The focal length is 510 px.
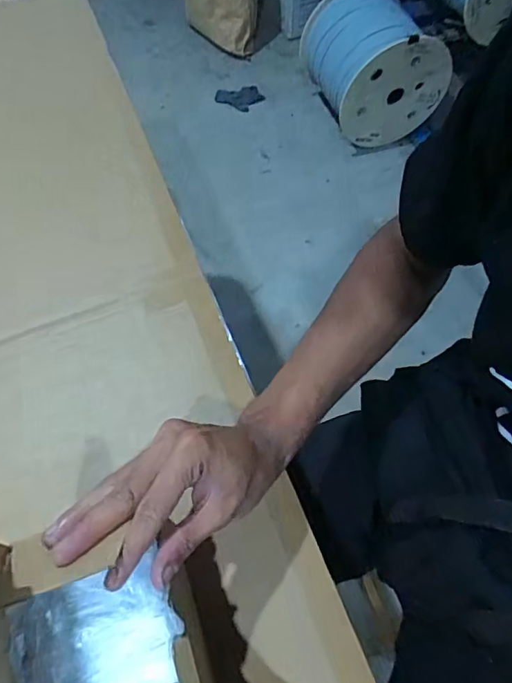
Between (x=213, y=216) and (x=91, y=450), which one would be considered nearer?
(x=91, y=450)

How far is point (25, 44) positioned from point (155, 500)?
2.848ft

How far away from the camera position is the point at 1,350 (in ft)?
1.667

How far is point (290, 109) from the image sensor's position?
1.709 m

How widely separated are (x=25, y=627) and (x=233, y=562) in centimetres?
15.7

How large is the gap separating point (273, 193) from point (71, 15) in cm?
78.5

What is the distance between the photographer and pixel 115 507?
32.1 cm

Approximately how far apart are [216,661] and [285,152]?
1.500m

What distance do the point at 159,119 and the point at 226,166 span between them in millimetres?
315

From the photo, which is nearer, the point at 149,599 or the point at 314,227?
the point at 149,599

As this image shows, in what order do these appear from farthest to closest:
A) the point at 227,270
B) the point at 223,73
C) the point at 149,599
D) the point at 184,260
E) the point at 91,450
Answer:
the point at 223,73 → the point at 227,270 → the point at 184,260 → the point at 91,450 → the point at 149,599

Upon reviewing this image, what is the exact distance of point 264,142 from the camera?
162.8 centimetres

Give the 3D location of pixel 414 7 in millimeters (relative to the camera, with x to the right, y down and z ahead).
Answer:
(588, -1243, 1867)

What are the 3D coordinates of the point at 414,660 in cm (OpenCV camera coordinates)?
(14.7, 29.6, 49.5)

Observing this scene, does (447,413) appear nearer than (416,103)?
Yes

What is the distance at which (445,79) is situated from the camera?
4.880ft

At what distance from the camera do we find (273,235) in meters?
1.442

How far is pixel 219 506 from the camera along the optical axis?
342mm

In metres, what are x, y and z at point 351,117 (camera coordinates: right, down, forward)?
(0.280, -0.659, 1.484)

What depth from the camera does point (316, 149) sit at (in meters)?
1.606

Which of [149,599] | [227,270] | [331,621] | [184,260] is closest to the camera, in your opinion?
[149,599]

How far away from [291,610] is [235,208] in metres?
1.238

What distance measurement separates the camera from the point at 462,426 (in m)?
0.459
